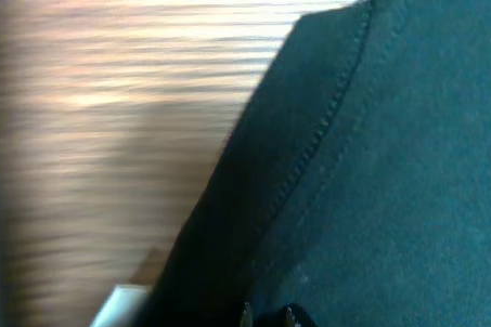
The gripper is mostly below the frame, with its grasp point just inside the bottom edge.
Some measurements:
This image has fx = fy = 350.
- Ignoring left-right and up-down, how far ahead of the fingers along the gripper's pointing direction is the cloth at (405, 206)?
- 1.5 cm
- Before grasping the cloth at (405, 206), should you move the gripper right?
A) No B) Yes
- B
